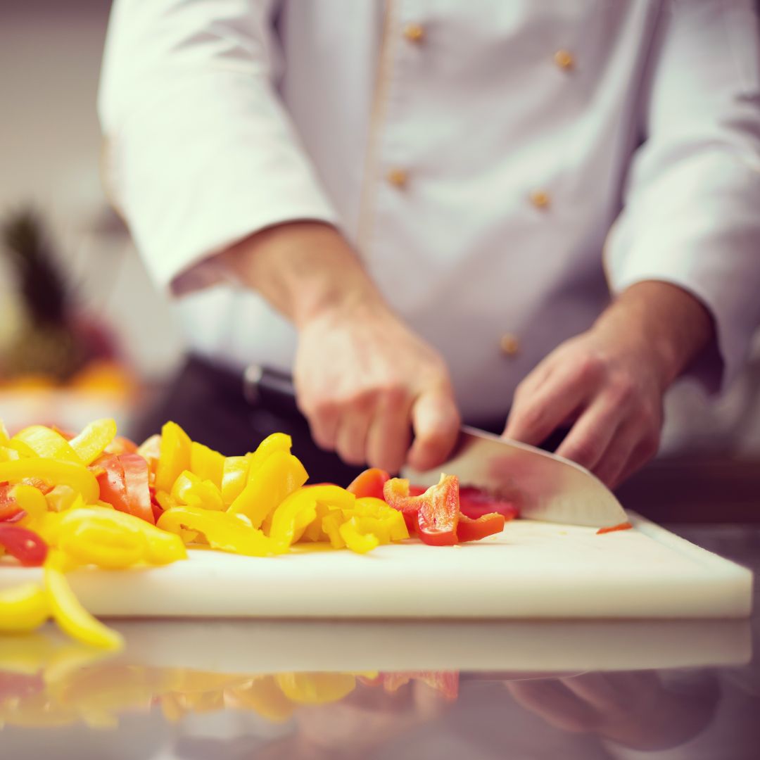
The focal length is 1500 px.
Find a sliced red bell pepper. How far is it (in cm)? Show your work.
Location: (428, 509)
Edge pixels: (388, 480), (456, 526)
Size in the image = sqrt((456 - 388)**2 + (526 - 480)**2) = 82 px
Actual size ~ 5.2 cm
Depth = focal length * actual size / size in the image = 1500 * 5.2 / 82 = 95.1 cm
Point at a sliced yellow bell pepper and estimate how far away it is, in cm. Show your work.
Location: (122, 522)
Edge pixels: (48, 516), (186, 549)
Size in the image = sqrt((186 - 48)**2 + (549 - 516)**2) = 142 px
Actual size ~ 8.3 cm
Depth = focal length * actual size / size in the image = 1500 * 8.3 / 142 = 87.7 cm
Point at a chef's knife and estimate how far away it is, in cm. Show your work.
Location: (490, 465)
Edge pixels: (243, 380), (626, 516)
Size in the image = sqrt((626 - 243)**2 + (516 - 380)**2) = 406 px
Actual size ~ 29.3 cm
Depth = focal length * actual size / size in the image = 1500 * 29.3 / 406 = 108.3 cm
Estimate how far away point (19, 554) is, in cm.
87.0
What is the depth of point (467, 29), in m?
1.321
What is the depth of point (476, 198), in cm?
133.6
